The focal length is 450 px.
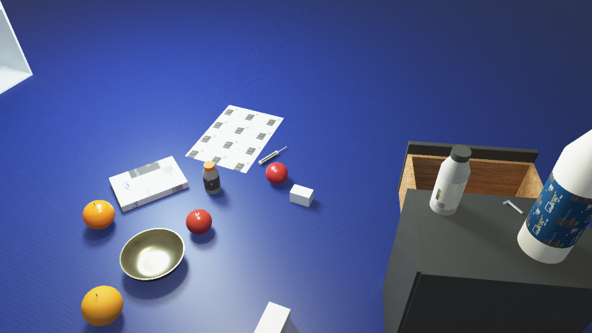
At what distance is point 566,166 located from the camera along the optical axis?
2.019 ft

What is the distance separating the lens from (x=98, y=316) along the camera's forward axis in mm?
940

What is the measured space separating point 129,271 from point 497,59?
63.65 inches

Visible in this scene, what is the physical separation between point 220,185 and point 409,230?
2.148ft

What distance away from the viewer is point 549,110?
1.599 metres

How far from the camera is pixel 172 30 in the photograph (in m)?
2.037

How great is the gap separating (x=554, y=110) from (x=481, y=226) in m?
1.070

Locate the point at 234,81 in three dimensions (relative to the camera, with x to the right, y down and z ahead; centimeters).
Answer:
(-23.6, -32.5, 172.3)

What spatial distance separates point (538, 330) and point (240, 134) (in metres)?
1.007

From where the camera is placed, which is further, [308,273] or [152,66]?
[152,66]

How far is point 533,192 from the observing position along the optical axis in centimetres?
92.6

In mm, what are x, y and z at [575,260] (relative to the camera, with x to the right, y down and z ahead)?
(447, 150, 720)

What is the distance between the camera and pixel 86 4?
7.335 feet

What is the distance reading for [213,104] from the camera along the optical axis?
160.9 centimetres

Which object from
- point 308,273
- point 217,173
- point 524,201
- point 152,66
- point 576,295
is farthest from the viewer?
point 152,66

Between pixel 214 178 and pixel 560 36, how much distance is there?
5.653 ft

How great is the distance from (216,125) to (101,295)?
2.334 feet

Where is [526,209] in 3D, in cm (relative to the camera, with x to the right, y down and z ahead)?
(41.0, 7.7, 79.9)

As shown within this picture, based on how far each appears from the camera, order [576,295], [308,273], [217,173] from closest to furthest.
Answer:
[576,295] < [308,273] < [217,173]

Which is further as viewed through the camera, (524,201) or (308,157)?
(308,157)

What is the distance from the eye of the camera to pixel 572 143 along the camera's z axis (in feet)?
2.037

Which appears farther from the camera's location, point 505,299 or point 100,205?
point 100,205

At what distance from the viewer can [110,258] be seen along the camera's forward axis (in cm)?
111.9
